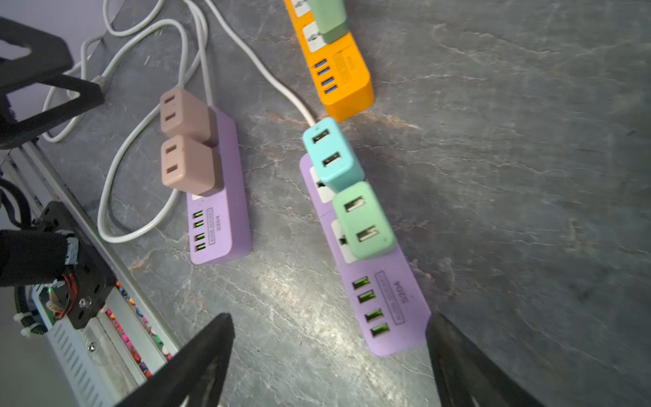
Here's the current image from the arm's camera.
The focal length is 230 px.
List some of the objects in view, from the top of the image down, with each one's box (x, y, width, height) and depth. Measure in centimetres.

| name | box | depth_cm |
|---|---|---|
| orange power strip | [284, 0, 90, 122] | 21.3 |
| pink plug adapter | [160, 88, 58, 59] | 20.4 |
| purple power strip | [186, 107, 66, 158] | 21.8 |
| turquoise plug adapter | [303, 117, 62, 76] | 14.6 |
| pink plug adapter | [161, 135, 62, 61] | 19.3 |
| purple power strip | [300, 154, 131, 202] | 15.9 |
| green plug adapter | [333, 181, 63, 78] | 13.3 |

